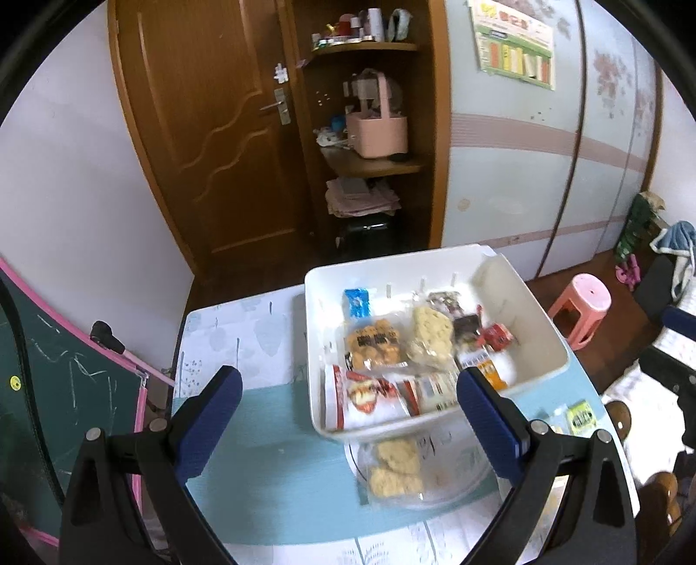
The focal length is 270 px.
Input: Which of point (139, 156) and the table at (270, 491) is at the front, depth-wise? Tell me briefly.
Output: Between point (139, 156) and the table at (270, 491), the lens is nearest to the table at (270, 491).
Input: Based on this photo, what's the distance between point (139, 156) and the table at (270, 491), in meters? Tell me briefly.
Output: distance from point (139, 156) to the table at (270, 491) is roughly 1.526 m
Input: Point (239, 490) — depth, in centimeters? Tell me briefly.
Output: The camera sees point (239, 490) at a depth of 25.7 cm.
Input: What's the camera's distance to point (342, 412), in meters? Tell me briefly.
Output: Point (342, 412) has a depth from the camera of 0.258 m.
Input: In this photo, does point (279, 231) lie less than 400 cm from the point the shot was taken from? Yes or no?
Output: yes
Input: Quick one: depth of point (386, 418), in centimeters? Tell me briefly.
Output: The camera is separated from point (386, 418) by 27.6 cm.
